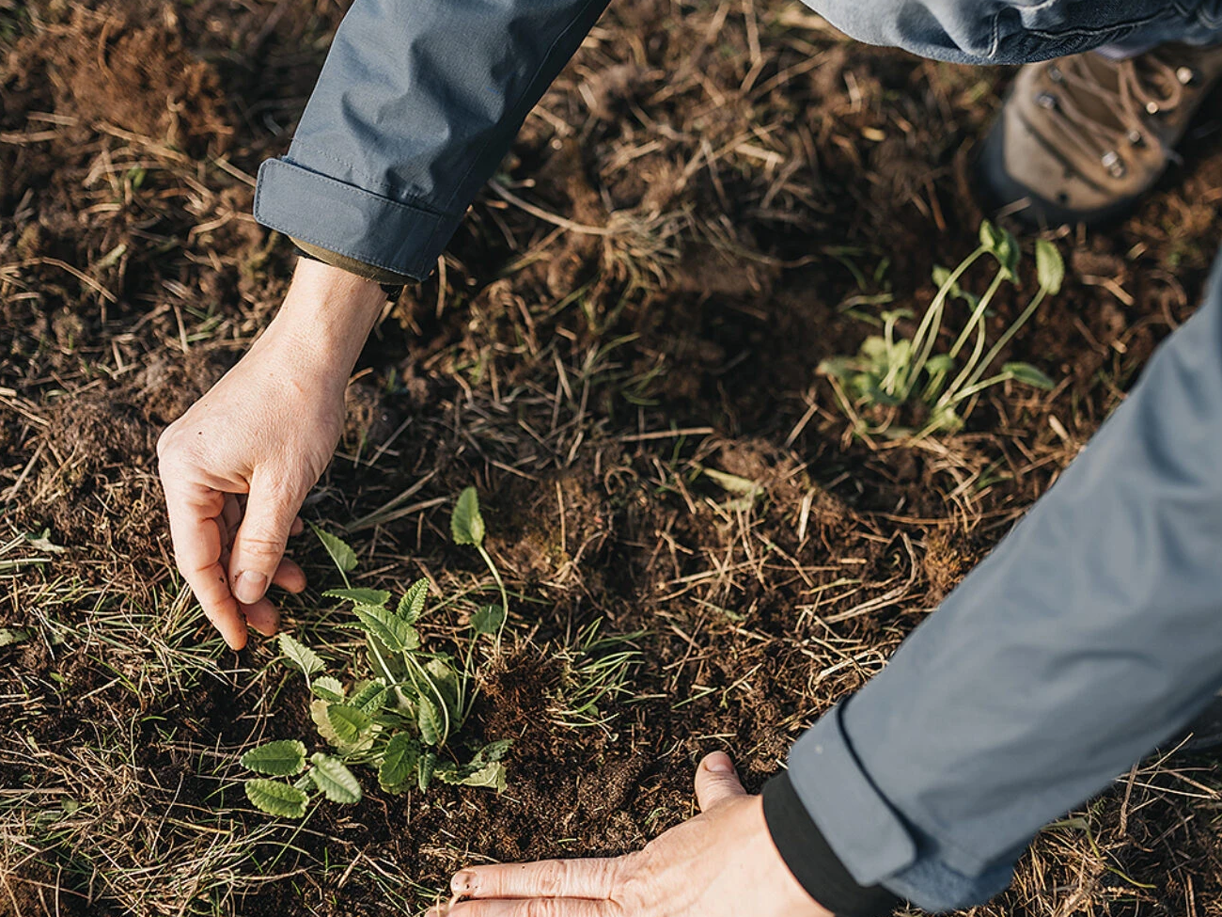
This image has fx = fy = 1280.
Q: Width of the green sprout near column 378, row 708 greater than 5.6 centimetres?
A: yes
